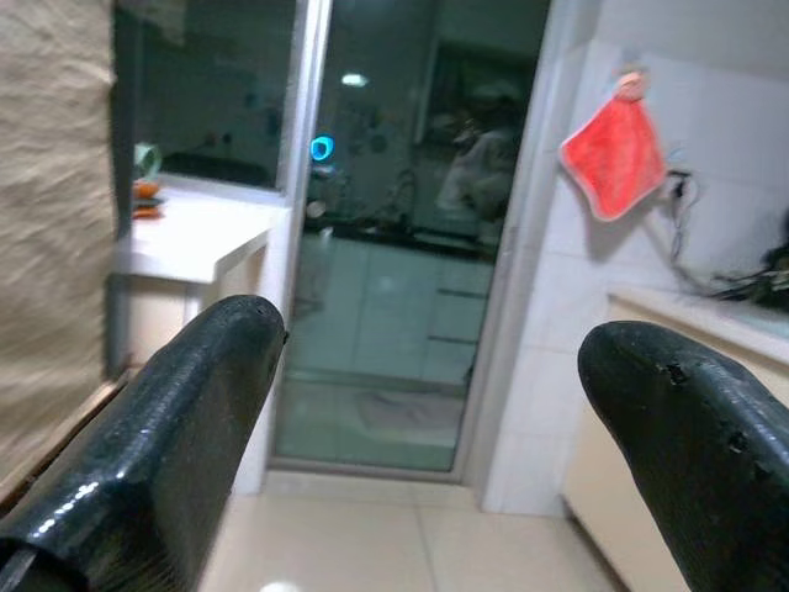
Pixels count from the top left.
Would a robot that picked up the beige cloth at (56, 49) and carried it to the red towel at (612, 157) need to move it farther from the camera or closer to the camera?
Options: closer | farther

farther

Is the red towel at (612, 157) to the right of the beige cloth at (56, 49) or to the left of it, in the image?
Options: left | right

right

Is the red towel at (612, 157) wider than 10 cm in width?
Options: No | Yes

Yes

